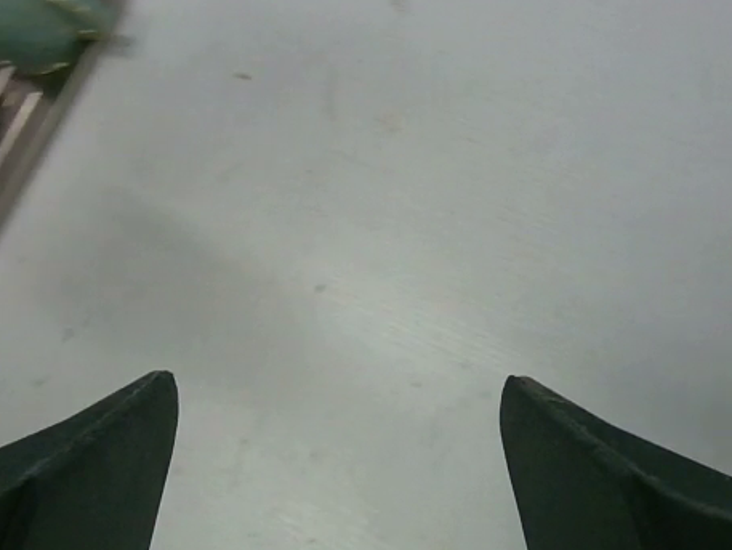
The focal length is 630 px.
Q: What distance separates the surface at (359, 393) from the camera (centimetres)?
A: 40.3 cm from the camera.
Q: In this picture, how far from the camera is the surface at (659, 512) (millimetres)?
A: Around 74 mm.
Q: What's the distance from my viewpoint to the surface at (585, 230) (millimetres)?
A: 397 mm or so.
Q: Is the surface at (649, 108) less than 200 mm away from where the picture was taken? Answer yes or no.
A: no
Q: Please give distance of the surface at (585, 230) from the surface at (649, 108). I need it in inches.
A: I'd say 3.5 in.
